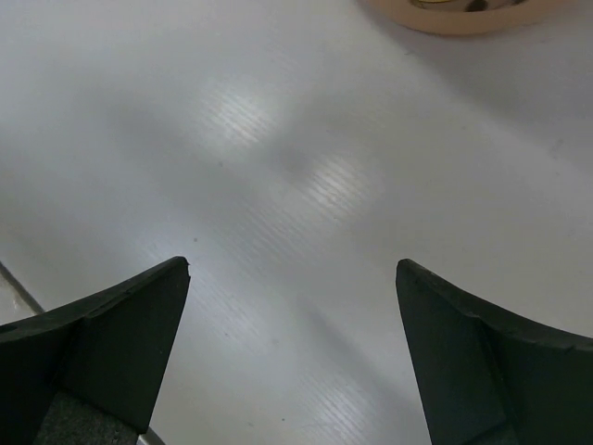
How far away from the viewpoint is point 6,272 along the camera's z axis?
1.050ft

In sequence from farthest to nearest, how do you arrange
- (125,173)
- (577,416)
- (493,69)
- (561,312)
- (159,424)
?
(125,173) → (159,424) → (493,69) → (561,312) → (577,416)

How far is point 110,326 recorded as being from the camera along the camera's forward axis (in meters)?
0.090

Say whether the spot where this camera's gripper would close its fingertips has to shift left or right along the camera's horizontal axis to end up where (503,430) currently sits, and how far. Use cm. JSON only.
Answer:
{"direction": "right", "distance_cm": 4.6}

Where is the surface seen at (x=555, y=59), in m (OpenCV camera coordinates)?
(0.163, -0.104, 0.234)

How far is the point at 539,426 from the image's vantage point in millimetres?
62

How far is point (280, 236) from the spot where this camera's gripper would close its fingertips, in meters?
0.118

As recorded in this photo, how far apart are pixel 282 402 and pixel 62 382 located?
0.207 meters

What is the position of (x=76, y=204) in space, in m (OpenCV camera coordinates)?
(-0.197, -0.013, 0.311)

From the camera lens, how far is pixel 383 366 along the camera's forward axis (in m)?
0.241

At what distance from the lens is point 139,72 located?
1.010 ft

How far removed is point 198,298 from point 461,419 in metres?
0.224

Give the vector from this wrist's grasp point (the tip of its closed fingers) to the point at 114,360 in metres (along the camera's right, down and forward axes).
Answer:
(-0.043, 0.017, -0.057)

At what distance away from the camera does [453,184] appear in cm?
24.1

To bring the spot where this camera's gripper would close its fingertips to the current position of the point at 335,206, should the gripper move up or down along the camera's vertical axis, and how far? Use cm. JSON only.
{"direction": "up", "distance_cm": 2.9}

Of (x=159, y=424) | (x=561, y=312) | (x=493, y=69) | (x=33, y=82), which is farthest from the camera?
(x=33, y=82)

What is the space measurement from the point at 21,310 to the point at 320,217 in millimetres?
271

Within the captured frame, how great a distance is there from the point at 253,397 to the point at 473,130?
24.0 centimetres

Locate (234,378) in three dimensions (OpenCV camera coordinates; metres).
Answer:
(-0.051, 0.116, 0.264)

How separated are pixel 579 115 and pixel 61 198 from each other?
399mm

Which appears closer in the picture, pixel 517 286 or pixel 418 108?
pixel 517 286

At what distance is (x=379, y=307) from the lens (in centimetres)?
24.5

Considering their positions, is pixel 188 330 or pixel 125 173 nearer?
pixel 188 330

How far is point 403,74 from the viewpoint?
0.256 meters

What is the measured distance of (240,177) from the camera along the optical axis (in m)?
0.278

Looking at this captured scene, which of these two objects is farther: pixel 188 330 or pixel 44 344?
pixel 188 330

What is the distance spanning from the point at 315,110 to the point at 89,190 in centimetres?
20.4
